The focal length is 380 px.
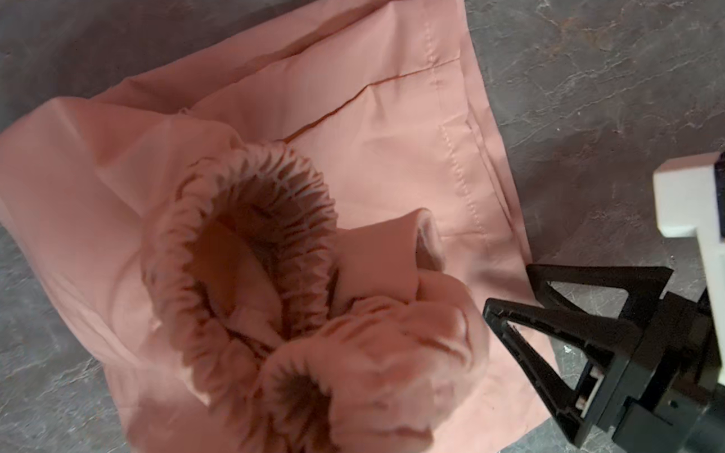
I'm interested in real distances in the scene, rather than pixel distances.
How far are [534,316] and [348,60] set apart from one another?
0.180 m

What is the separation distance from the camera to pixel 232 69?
0.235m

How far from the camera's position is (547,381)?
219 mm

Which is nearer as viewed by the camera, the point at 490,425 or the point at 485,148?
the point at 485,148

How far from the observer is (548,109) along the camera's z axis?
280 millimetres

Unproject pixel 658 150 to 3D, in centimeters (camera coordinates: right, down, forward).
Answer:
(22.1, -5.3, 29.8)

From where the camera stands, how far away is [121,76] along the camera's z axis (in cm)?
23.2

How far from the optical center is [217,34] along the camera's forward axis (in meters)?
0.238

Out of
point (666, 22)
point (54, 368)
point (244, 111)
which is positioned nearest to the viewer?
point (244, 111)

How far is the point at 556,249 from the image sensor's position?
29.6 centimetres

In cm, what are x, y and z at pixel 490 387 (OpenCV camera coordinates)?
(9.8, 11.6, 29.9)

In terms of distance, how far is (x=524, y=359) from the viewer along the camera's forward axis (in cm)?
22.8

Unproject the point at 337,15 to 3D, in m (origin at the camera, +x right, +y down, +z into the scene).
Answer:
(-0.017, -0.127, 0.244)

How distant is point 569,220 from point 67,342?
0.369 m

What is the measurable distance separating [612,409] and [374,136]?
0.607 feet

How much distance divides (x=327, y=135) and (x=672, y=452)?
0.225 metres

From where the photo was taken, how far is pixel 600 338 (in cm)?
18.7

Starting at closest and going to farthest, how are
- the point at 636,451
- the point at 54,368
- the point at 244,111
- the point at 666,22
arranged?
1. the point at 636,451
2. the point at 244,111
3. the point at 54,368
4. the point at 666,22

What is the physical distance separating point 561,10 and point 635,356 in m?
0.217

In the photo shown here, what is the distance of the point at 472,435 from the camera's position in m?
0.306

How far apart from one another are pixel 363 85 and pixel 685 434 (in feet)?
0.745

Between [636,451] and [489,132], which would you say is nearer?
[636,451]

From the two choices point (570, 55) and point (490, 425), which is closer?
point (570, 55)
